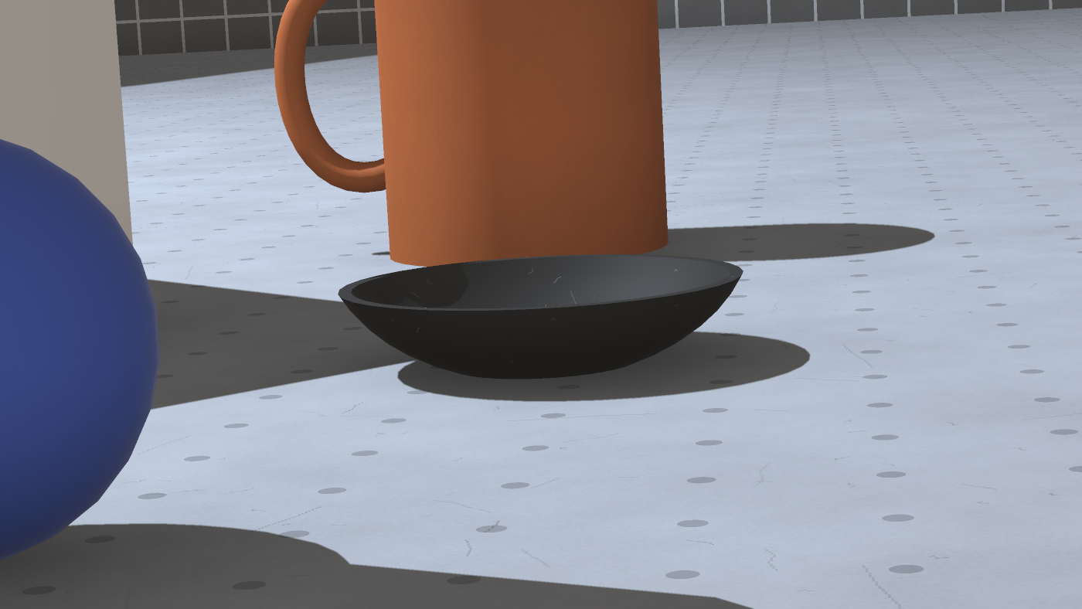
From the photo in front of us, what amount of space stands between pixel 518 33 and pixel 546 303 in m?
0.16

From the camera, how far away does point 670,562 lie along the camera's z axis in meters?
0.37

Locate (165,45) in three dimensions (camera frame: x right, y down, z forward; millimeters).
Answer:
(-496, -341, 3226)

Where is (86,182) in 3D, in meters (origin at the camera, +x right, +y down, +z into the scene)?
(-0.119, -0.032, 0.639)

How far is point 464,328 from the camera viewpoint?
1.717ft

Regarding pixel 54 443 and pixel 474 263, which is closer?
pixel 54 443

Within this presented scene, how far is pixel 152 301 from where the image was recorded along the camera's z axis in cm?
39.4

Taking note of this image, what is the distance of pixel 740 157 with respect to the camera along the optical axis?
1.11 meters

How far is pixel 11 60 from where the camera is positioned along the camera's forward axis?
62.2 centimetres

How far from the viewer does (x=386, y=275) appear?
0.59 m

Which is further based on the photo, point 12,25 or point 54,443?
point 12,25

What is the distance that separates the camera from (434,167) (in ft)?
2.47

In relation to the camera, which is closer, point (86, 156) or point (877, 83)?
point (86, 156)

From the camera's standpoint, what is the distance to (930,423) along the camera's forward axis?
1.543ft

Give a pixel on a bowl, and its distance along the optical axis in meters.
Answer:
(546,328), 0.520 meters

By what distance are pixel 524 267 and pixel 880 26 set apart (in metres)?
2.24

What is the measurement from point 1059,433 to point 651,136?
32.9cm

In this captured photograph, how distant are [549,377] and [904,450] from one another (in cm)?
11.8
